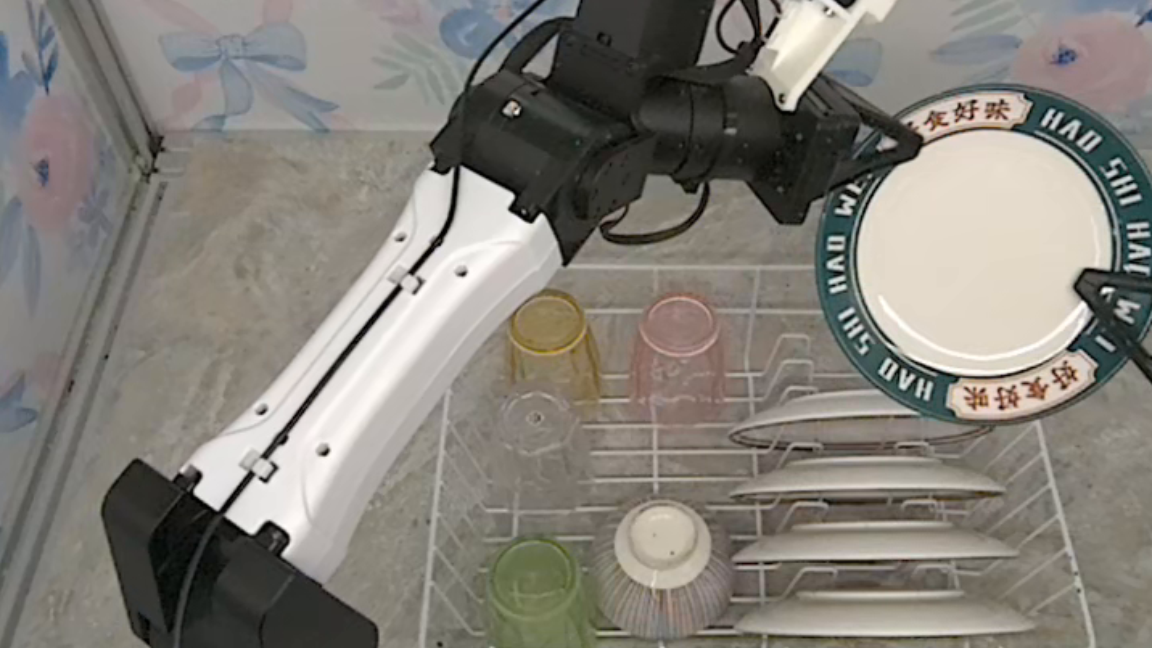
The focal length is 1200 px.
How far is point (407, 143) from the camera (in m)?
1.227
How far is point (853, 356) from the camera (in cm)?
71.0
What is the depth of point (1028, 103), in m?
0.684
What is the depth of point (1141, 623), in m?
0.914
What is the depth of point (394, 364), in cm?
49.5
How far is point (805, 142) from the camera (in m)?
0.618
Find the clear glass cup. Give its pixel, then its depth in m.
(534, 444), 0.864 m
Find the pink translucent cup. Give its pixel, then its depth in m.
(673, 380), 0.959 m
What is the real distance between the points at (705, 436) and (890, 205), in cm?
36.6
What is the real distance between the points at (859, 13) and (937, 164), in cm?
12.5
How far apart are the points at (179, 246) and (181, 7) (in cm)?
22.8
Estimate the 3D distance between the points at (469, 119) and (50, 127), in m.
0.731
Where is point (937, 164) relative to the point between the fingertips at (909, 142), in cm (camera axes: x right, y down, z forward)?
1.6, 1.3, 0.1
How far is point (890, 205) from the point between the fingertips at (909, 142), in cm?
3.8
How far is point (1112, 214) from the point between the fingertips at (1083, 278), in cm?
4.1
